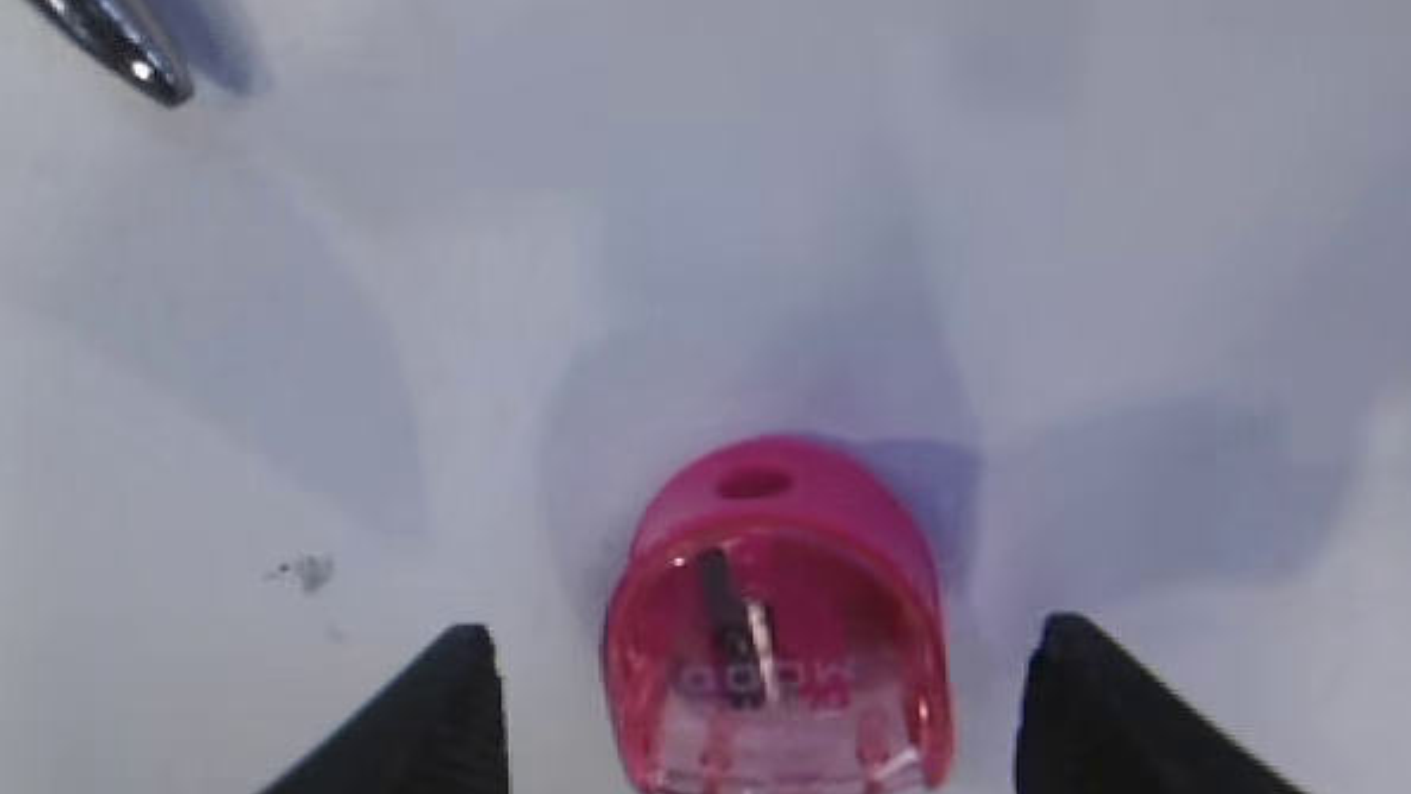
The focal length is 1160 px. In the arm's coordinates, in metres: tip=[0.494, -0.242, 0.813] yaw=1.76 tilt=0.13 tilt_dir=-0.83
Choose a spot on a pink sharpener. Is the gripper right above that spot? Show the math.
Pink sharpener: at (773, 666)
Where the gripper would land: (753, 653)
Gap right in the image: about 0.002 m
Gap up in the image: about -0.002 m
Image right, in the arm's axes = (cos(yaw), sin(yaw)) = (cos(1.76), sin(1.76)) = (-0.188, 0.982)
Image up, in the arm's axes = (-sin(yaw), cos(yaw)) = (-0.982, -0.188)
Move = gap right * image right + gap up * image up = 0.002 * (-0.188, 0.982) + (-0.002) * (-0.982, -0.188) = (0.002, 0.002) m
Goal = tip + move = (0.494, -0.242) + (0.002, 0.002) = (0.496, -0.240) m
Length of the move = sqrt(0.002^2 + 0.002^2) = 0.003 m
Lined up (within 0.02 m)? 0.003 < 0.02, so yes
